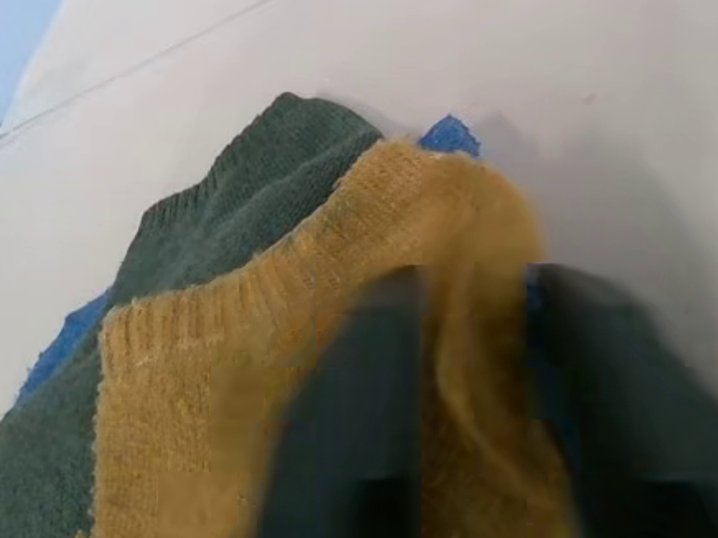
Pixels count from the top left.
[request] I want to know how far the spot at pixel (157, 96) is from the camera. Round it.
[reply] 33cm
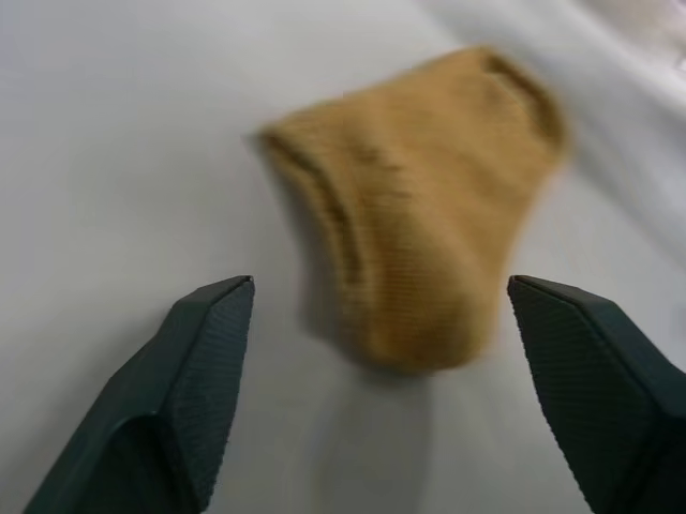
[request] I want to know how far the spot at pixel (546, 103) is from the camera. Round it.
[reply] 22cm
